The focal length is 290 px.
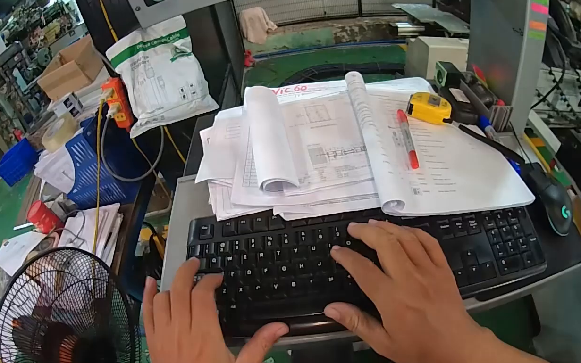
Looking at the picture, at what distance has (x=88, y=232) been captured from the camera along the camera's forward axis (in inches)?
30.07

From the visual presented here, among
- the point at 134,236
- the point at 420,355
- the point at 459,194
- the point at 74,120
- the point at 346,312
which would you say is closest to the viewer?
the point at 420,355

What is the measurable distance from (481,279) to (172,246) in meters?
0.379

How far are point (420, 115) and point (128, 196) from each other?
34.63 inches

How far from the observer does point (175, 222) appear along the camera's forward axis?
1.256ft

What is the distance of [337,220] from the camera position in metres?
0.323

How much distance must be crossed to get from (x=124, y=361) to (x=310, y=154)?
22.01 inches

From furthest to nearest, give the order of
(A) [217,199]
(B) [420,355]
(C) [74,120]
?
(C) [74,120] → (A) [217,199] → (B) [420,355]

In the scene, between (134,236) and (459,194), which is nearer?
(459,194)

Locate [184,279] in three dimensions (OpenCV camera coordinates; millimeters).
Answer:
(-100, 90, 250)

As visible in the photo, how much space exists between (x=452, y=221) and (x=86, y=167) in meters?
0.941

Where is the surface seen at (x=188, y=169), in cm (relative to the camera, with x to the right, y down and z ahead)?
(-17.0, -2.3, 46.6)

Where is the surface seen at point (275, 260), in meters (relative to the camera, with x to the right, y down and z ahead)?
(-0.016, 0.085, 0.302)

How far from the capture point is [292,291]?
0.917 ft

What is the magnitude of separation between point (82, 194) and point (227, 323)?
2.867ft

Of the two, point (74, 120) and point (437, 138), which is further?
point (74, 120)

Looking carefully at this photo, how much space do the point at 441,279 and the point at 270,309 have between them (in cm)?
17.0

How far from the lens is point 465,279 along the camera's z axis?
251 millimetres

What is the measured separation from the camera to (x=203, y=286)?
0.807 feet

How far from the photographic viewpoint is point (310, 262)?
296 millimetres

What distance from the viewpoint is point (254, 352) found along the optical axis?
229 millimetres

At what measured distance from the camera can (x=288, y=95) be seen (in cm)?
52.1
